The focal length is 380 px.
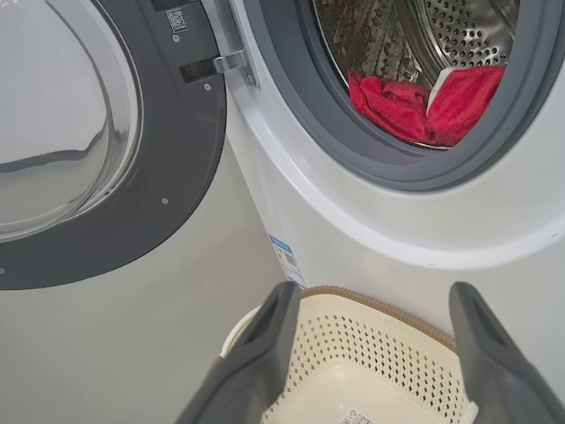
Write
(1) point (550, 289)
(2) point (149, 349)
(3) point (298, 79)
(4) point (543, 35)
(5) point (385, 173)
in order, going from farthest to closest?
(2) point (149, 349) > (3) point (298, 79) > (5) point (385, 173) > (1) point (550, 289) > (4) point (543, 35)

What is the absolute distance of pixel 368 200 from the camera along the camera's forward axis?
41.0 cm

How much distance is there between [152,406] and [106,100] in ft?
1.413

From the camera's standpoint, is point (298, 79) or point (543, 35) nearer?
point (543, 35)

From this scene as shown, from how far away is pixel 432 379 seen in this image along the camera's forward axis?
0.407 meters

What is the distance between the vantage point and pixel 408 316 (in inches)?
16.23

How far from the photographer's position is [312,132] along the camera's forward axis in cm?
43.0

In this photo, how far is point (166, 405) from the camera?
581mm

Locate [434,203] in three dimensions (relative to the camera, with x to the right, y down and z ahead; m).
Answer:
(0.140, -0.008, 0.331)

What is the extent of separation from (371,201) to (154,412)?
446 millimetres

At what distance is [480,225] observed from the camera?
294mm

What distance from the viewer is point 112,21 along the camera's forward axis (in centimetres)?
39.9

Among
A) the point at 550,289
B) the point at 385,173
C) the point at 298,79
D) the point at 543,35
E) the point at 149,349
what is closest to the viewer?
the point at 543,35

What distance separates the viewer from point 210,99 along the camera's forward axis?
463 mm

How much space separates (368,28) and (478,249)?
363 millimetres

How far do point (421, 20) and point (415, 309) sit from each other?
0.423 meters

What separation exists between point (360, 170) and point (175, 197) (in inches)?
9.48

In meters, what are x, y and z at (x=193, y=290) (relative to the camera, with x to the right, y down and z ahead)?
(-0.175, 0.161, 0.800)

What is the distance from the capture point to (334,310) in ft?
1.656

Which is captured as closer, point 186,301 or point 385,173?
point 385,173

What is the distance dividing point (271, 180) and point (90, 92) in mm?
222

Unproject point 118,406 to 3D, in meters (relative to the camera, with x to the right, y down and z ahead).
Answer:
(-0.244, 0.295, 0.603)

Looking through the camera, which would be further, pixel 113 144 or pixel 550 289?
pixel 113 144
